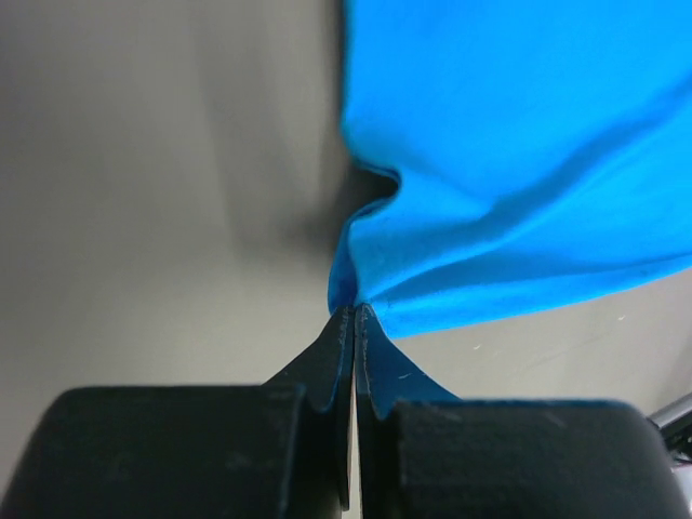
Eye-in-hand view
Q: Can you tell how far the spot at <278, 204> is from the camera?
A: about 15.6 cm
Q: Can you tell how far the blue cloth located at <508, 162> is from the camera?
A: about 19.5 cm
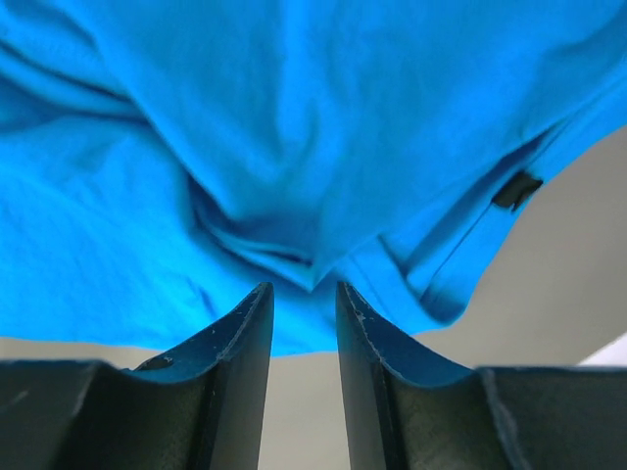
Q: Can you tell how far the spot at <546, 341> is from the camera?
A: about 21.5 cm
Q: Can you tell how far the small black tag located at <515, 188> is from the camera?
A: about 15.0 cm
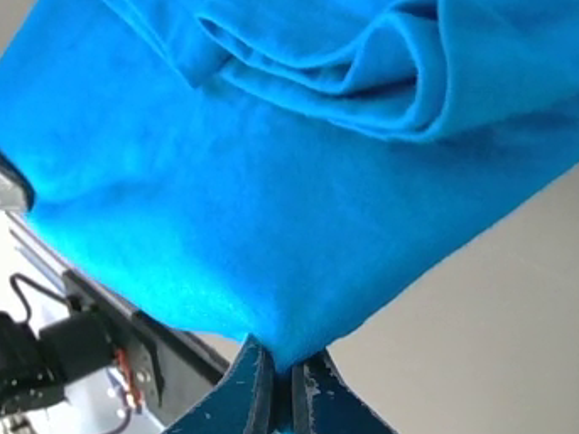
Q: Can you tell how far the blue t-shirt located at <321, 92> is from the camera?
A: about 16.8 cm
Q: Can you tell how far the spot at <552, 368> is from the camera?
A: about 25.4 cm
